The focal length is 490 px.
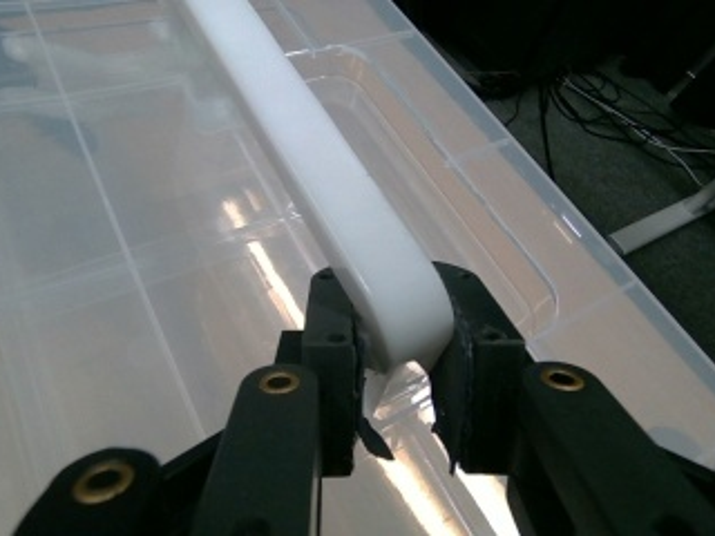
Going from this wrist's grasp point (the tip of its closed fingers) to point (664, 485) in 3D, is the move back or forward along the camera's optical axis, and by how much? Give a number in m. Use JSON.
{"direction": "back", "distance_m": 0.060}

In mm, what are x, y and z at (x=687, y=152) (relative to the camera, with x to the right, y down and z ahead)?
(1093, -382, 1618)

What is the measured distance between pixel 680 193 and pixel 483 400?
1.779 m

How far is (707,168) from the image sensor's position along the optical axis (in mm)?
1605

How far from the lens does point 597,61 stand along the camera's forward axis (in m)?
1.777

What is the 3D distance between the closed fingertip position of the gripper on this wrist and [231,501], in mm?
68

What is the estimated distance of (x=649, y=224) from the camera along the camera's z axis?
1.388 meters

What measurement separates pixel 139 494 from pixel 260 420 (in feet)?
0.052

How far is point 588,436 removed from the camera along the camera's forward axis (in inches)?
2.40

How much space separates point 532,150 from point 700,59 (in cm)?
74.3

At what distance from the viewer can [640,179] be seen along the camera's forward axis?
152.8 cm

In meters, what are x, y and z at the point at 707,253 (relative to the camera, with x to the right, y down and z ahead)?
(1.018, -0.042, 1.421)

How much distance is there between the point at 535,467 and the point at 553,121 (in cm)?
171.4

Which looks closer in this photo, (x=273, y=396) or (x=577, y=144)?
(x=273, y=396)

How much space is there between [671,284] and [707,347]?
184mm

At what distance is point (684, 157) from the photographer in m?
1.622

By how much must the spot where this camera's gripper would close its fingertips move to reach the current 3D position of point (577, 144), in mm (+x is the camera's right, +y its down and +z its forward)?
(695, -403, 1444)

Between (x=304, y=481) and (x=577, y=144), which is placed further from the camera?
(x=577, y=144)

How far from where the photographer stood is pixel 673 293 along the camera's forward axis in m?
1.313

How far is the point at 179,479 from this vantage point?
6.4 centimetres

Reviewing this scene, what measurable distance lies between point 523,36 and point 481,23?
0.140m

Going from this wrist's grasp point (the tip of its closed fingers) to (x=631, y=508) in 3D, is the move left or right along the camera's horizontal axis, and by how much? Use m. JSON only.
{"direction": "right", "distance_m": 0.021}

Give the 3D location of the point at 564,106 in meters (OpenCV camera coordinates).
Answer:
(0.696, -0.546, 1.641)

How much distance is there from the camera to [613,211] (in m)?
1.426
